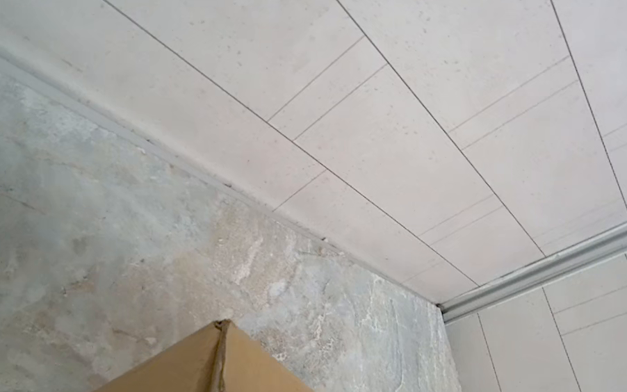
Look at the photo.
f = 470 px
> What is the distance between the camera and pixel [325, 144]? Roughly is fine.
525 millimeters
> Of pixel [204, 217] and pixel [609, 176], which sits deeper in the scene?
Pixel [609, 176]
> Depth reading at pixel [475, 326]? Roughly is fine.
852 millimeters
> Quick one: depth of pixel [197, 58]? Roughly is fine.
426 millimeters
